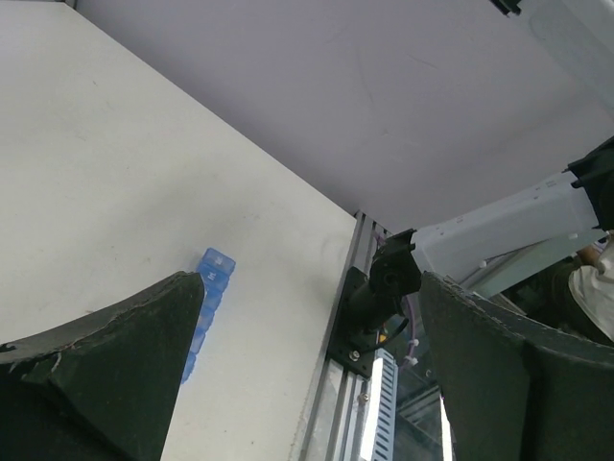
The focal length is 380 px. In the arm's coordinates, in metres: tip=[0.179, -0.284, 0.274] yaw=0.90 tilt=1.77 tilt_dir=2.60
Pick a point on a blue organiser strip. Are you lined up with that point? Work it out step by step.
Blue organiser strip: pixel (216, 268)
Going straight down, the gripper lands: below the picture
Error right in the picture ≈ 0.008 m
Error up in the picture ≈ 0.220 m
Picture right, in the arm's axes = (cos(yaw), sin(yaw)) = (cos(0.90), sin(0.90)) = (0.622, 0.783)
Picture up, in the arm's axes = (-sin(yaw), cos(yaw)) = (-0.783, 0.622)
Move = error right * picture right + error up * picture up = 0.008 * (0.622, 0.783) + 0.220 * (-0.783, 0.622) = (-0.167, 0.143) m
New position = tip + move = (0.179, -0.284) + (-0.167, 0.143) = (0.012, -0.141) m
Distance to move = sqrt((-0.167)^2 + 0.143^2) = 0.220 m
Lined up (within 0.02 m)? 0.220 >= 0.02, so no
